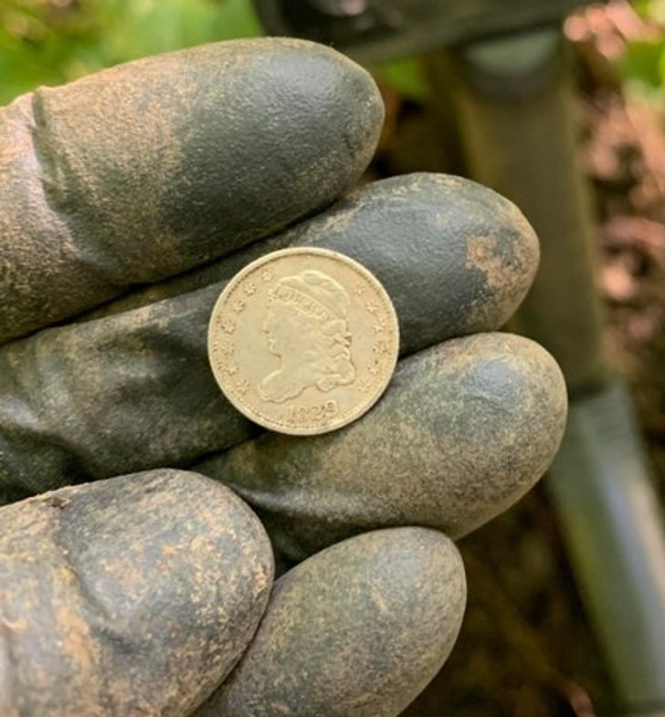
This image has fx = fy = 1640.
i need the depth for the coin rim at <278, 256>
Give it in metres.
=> 0.133
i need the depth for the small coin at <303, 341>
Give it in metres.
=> 0.134
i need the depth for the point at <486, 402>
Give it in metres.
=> 0.130
